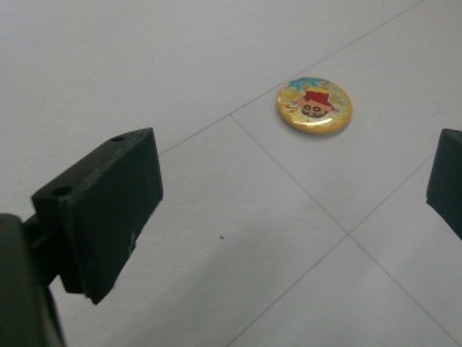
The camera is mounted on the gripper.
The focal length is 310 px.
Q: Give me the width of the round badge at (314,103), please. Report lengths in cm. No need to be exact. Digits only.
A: 4
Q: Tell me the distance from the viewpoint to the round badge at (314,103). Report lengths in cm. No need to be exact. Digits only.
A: 18
